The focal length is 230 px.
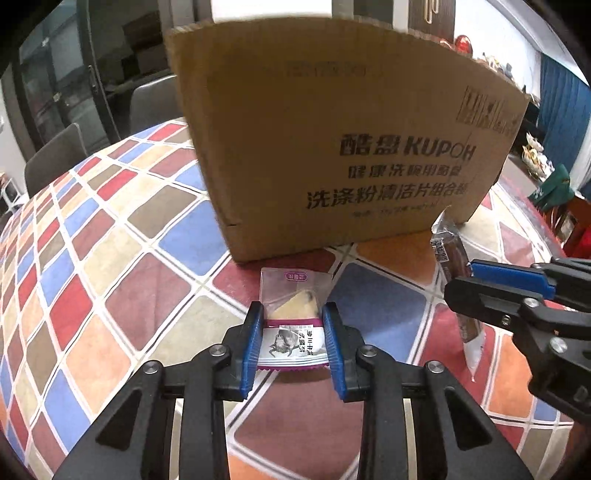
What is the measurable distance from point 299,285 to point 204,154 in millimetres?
88

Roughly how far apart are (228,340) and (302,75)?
0.361 feet

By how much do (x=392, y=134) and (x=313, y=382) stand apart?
0.460 ft

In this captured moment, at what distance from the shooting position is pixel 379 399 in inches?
2.10

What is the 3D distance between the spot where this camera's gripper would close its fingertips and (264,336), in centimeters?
2.4

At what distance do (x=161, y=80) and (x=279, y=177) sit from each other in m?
0.605

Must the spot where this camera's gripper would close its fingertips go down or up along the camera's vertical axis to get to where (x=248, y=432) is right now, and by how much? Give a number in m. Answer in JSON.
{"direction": "down", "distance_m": 0.068}

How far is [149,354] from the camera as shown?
12.3cm

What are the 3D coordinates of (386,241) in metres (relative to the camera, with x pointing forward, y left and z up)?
(0.174, -0.076, 0.008)

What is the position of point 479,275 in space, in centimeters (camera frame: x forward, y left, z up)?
(9.5, -10.4, -1.4)

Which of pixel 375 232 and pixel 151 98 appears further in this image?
pixel 151 98

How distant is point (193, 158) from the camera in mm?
270

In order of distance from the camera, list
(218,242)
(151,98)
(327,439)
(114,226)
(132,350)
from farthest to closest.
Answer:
(151,98) > (114,226) > (218,242) > (132,350) > (327,439)

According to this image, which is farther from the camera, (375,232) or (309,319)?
(375,232)

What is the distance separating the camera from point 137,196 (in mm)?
229

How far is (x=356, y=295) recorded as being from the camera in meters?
0.147

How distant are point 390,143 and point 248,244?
0.104m

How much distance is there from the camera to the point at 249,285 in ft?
0.509

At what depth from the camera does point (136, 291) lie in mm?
152

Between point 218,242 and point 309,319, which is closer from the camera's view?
point 309,319

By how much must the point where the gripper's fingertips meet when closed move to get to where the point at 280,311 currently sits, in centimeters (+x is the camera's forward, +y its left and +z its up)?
(-0.7, 0.7, 0.1)

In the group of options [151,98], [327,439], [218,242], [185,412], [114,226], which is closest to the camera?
[185,412]

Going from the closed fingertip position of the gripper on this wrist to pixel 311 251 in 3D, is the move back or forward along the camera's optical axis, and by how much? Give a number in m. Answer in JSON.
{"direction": "forward", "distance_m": 0.039}

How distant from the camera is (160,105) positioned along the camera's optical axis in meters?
0.421

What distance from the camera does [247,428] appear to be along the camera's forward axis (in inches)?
3.87

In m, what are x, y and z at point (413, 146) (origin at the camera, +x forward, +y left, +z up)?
(0.101, -0.065, 0.057)

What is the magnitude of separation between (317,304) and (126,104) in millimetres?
1760
